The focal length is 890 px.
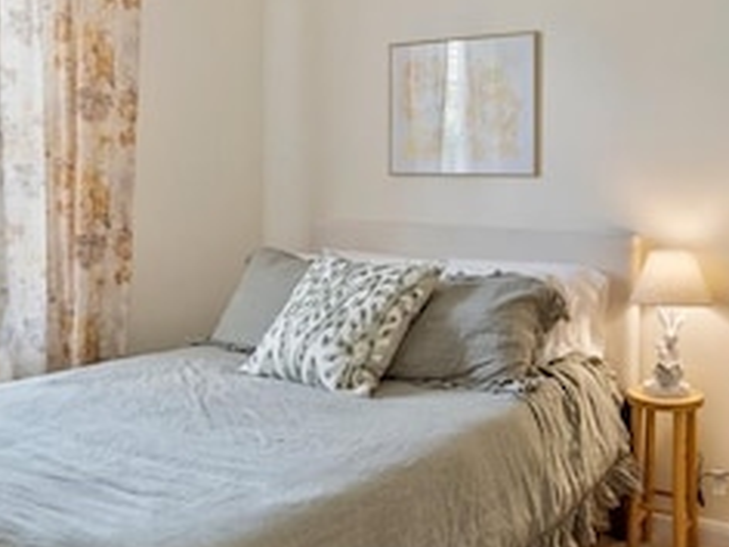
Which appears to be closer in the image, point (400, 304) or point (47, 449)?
point (47, 449)

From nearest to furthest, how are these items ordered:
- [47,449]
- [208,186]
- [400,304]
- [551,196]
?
[47,449], [400,304], [551,196], [208,186]

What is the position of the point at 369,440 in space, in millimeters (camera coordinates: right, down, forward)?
(24, 382, 2173)

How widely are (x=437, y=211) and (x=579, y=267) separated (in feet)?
2.28

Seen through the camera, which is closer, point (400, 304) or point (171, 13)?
point (400, 304)

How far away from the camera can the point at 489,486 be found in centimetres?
223

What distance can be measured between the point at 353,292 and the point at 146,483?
1.02 meters

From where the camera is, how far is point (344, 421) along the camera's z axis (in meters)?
2.33

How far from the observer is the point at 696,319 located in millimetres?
2932

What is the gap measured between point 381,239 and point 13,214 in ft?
4.43

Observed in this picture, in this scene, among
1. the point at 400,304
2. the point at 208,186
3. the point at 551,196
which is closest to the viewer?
the point at 400,304

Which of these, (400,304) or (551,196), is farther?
(551,196)

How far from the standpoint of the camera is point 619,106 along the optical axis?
9.86 ft

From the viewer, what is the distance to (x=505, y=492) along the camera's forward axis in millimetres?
2273

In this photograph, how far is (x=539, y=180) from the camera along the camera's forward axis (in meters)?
3.24

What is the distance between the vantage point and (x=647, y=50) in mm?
2921

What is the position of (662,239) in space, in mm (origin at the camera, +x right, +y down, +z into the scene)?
(1026, -121, 2962)

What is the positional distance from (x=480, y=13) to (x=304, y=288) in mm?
1281

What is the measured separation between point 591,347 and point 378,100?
1.41 m

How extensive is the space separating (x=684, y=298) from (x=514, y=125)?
947 millimetres

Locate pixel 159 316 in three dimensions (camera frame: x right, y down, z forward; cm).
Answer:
(-80, 15, 372)

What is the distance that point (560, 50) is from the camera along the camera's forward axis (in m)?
3.13

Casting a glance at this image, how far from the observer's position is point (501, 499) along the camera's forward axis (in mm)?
2258
